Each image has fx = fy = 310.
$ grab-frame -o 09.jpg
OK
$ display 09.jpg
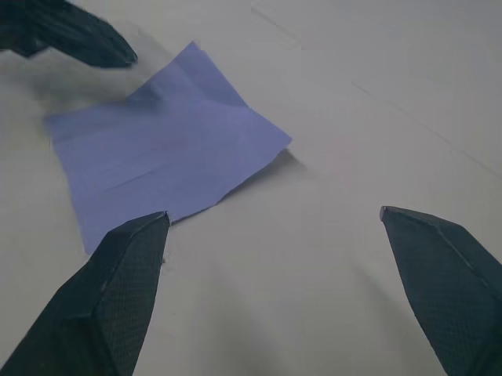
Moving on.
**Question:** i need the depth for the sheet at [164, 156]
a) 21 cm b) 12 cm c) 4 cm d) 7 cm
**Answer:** a) 21 cm

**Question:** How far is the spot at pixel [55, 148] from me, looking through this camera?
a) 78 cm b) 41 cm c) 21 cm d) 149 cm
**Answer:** c) 21 cm

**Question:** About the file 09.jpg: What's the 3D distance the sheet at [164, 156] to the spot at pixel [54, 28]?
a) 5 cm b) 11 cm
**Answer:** b) 11 cm

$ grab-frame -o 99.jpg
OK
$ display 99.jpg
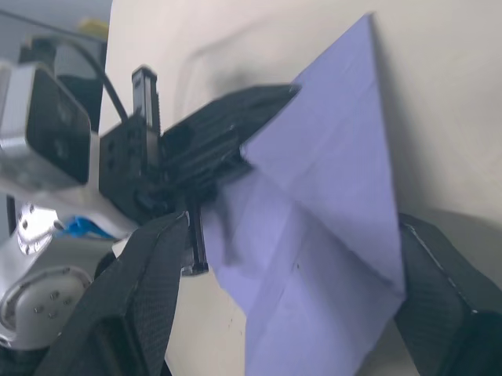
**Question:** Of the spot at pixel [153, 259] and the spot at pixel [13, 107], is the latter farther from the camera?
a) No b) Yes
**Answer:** b) Yes

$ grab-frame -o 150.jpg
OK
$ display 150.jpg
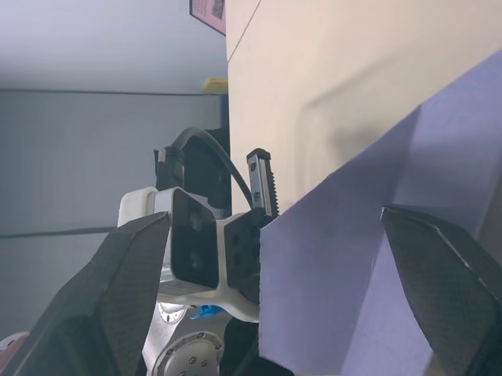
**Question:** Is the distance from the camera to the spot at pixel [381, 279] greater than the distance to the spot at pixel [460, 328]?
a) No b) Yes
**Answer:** b) Yes

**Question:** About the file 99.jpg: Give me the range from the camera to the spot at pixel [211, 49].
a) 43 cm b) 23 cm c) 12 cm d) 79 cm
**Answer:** b) 23 cm

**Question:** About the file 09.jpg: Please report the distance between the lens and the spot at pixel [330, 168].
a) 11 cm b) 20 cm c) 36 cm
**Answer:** b) 20 cm

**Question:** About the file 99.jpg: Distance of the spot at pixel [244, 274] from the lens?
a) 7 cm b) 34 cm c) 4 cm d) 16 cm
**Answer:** d) 16 cm

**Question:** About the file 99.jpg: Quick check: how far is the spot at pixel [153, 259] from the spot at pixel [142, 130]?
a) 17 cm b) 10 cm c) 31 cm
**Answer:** b) 10 cm

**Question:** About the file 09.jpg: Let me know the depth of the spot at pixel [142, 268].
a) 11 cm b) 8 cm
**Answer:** b) 8 cm

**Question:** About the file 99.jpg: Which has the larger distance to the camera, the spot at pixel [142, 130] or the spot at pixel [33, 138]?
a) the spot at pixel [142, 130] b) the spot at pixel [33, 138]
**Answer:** a) the spot at pixel [142, 130]

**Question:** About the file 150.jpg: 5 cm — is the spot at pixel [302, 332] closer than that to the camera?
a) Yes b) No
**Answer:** b) No

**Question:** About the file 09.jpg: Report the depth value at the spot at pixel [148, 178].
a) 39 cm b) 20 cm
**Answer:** b) 20 cm

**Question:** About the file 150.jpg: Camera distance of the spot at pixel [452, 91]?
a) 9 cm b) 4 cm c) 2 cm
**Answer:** a) 9 cm

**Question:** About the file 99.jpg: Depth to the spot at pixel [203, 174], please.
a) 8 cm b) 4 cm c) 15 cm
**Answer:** c) 15 cm

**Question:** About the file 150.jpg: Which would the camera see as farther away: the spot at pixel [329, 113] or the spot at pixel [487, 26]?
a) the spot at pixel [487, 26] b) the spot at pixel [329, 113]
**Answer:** b) the spot at pixel [329, 113]

